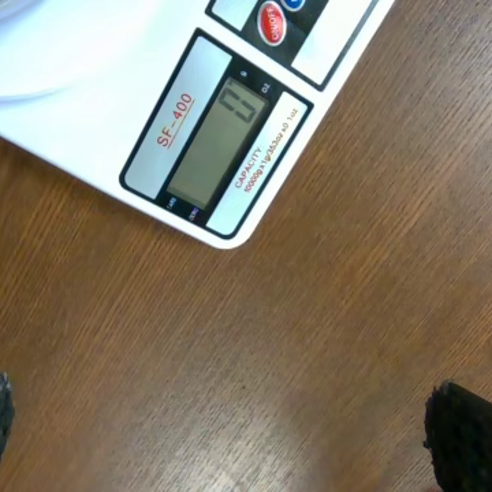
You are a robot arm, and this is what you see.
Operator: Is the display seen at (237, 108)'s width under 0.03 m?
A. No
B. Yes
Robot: B.
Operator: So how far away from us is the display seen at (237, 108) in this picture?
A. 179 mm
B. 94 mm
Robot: A.
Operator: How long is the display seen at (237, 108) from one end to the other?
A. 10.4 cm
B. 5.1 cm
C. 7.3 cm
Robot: B.
